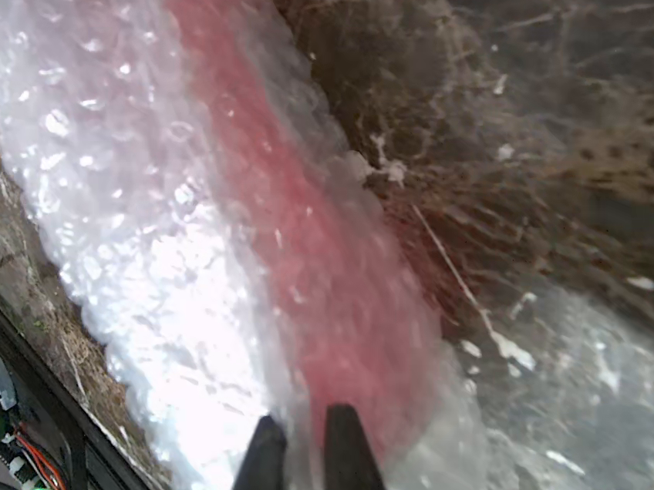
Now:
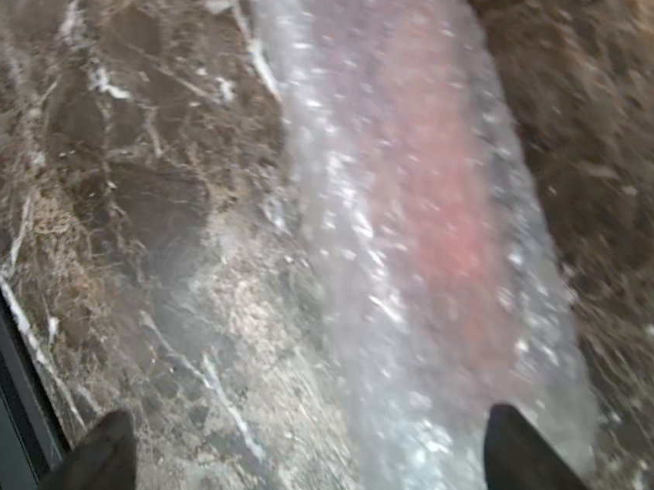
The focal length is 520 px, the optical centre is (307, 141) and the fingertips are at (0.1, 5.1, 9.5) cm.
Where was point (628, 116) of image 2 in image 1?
out of view
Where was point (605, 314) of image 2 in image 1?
[444, 168]
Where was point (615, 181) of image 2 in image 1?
out of view
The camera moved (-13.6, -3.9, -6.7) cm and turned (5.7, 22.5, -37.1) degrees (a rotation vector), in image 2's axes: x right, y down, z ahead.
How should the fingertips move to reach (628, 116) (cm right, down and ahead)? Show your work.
Match in image 1: out of view, so can't triangulate
Depth by eye ~ 19.7 cm
Right of the camera = (x - centre x) * depth / focal length = (628 - 307) * 19.7 / 520 = 12.2 cm
Down from the camera = (y - centre y) * depth / focal length = (116 - 141) * 19.7 / 520 = -0.9 cm
Offset = (right, down, depth) - fingertips = (12.2, -0.9, 19.7) - (0.1, 5.1, 9.5) = (12.1, -6.0, 10.2) cm
Is that point where the fingertips would close? no
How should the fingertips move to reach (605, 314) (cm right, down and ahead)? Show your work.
Match in image 1: (444, 168)
Lens distortion: small
Corrected for the turn = (444, 168) rotated by (-5.7, -22.5, 37.1) degrees = (190, 230)
Parallax in x = 190 - 605 = -415 px
Pixels from centre = 190 - 307 = -117 px
Depth = (focal length * move right - pixels from centre * move ahead) / parallax = (520 * (-13.6) - (-117) * (-6.7)) / (-415) = (-7072 - 783.9) / (-415) = -7855.9 / (-415) = 18.9 cm
Right of the camera ~ 10.9 cm
Down from the camera ~ 5.9 cm
Offset = (right, down, depth) - fingertips = (10.9, 5.9, 18.9) - (0.1, 5.1, 9.5) = (10.8, 0.8, 9.4) cm
Is that point where the fingertips would close? no
